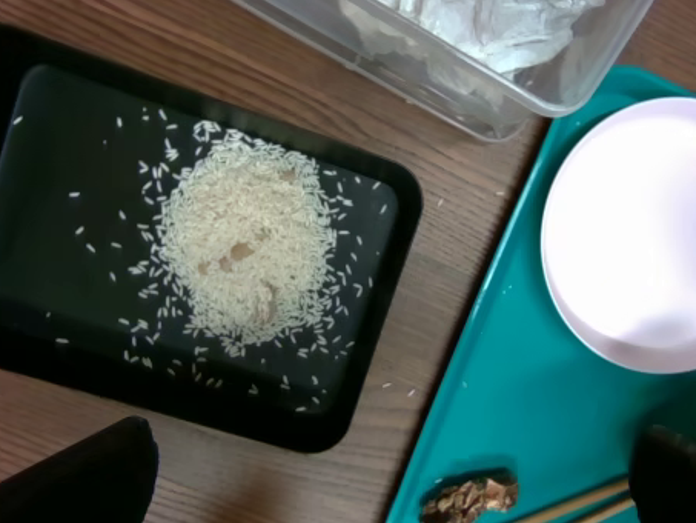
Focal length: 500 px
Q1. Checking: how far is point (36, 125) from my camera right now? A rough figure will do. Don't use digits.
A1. thirteen inches

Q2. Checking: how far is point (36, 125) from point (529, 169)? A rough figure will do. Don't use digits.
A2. thirteen inches

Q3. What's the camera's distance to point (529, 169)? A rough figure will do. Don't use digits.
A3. thirteen inches

